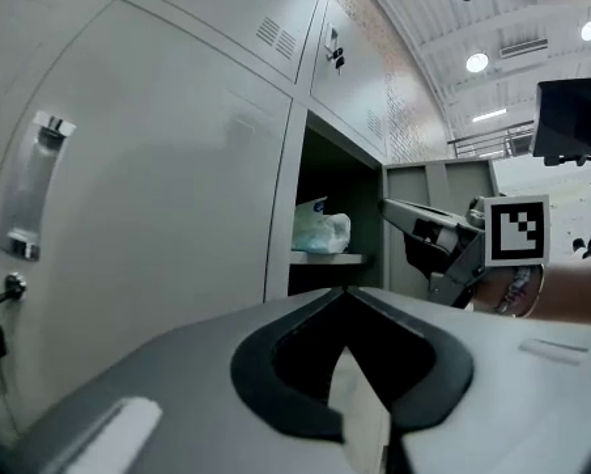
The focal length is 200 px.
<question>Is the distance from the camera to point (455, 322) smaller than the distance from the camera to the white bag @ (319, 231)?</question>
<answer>Yep</answer>
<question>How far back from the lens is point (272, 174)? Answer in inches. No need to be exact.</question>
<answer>Roughly 9in</answer>
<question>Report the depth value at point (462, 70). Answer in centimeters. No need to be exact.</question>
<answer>Roughly 254cm</answer>
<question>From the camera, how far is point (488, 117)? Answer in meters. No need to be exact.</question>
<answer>Roughly 3.07m</answer>
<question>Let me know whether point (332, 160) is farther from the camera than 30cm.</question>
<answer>Yep</answer>
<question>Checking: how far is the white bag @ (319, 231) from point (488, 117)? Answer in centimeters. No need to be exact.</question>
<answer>Roughly 657cm</answer>
